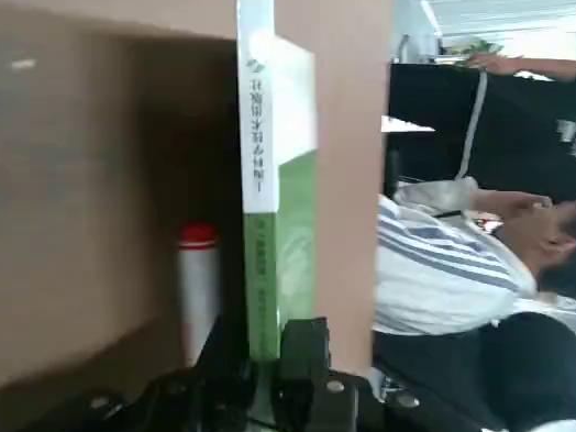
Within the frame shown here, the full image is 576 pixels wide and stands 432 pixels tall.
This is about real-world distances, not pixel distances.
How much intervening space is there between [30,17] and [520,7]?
19.837ft

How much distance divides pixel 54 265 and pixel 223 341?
58 mm

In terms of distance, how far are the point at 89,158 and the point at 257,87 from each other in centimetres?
7.0

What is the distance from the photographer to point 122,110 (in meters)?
0.150

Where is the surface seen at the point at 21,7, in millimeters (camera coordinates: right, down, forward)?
(-72, -56, 114)

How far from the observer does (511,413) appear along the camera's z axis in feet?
2.311

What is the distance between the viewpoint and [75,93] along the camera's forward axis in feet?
0.432

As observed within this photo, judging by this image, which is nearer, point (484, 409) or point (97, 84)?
point (97, 84)

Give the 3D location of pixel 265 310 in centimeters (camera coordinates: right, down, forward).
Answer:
(-0.6, 2.6, 11.6)

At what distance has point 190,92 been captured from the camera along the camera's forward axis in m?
0.183

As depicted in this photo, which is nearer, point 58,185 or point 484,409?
point 58,185

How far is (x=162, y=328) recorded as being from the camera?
18.2cm

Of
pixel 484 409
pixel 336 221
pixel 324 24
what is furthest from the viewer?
pixel 484 409

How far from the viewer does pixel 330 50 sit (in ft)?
1.102

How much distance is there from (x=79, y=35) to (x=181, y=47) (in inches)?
1.98

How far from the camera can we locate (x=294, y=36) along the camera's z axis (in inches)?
10.67

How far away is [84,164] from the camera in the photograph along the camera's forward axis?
13.8 cm

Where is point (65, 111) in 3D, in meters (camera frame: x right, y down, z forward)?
(-0.068, -0.032, 0.129)

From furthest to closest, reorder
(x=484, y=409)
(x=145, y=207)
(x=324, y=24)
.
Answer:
(x=484, y=409) → (x=324, y=24) → (x=145, y=207)

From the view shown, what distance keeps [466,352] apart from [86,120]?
2.756 ft

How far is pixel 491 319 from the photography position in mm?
780

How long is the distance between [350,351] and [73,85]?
43.2cm

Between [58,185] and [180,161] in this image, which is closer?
[58,185]
